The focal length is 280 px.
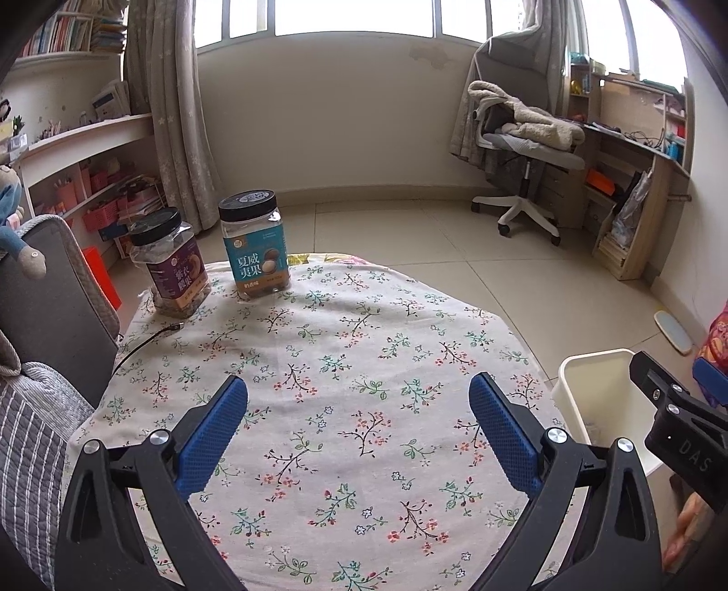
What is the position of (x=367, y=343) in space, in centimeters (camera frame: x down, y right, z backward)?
(5.7, 1.3, -37.5)

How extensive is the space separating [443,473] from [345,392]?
144mm

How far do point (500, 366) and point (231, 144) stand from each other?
159.9 centimetres

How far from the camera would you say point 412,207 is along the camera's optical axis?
153.1 centimetres

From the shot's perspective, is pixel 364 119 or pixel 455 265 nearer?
pixel 455 265

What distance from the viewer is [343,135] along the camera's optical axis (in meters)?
1.36

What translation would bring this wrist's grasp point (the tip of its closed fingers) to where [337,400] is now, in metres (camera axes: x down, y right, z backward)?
(0.078, -0.024, -0.173)

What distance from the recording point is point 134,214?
102.6 cm

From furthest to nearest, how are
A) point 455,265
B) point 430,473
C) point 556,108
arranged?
point 556,108 → point 455,265 → point 430,473

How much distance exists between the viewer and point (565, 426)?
24.8cm

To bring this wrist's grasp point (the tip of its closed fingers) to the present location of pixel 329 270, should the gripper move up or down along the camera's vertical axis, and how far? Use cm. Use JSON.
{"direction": "up", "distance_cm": 9.1}

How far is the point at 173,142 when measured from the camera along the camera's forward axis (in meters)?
0.97

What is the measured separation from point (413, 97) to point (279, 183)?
92.7cm

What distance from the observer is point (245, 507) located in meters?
0.20

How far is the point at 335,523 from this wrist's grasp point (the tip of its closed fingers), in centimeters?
17.9

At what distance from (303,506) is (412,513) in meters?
0.10

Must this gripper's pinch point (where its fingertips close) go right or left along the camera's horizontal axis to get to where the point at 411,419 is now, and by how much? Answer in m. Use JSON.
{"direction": "right", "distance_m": 0.058}

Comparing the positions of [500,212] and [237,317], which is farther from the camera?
[500,212]

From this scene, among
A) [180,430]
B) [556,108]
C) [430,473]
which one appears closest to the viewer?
[180,430]

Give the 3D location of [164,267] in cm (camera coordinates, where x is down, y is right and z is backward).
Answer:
(-5.0, -29.0, -34.4)

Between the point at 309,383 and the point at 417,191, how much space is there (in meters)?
1.56

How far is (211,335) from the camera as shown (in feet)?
1.25

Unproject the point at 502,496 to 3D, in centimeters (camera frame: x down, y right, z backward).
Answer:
(19.2, 14.1, -19.8)

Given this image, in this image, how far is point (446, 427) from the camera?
0.27 metres

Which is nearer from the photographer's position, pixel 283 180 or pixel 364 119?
pixel 364 119

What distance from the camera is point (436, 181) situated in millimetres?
1589

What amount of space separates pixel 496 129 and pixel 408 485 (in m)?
1.62
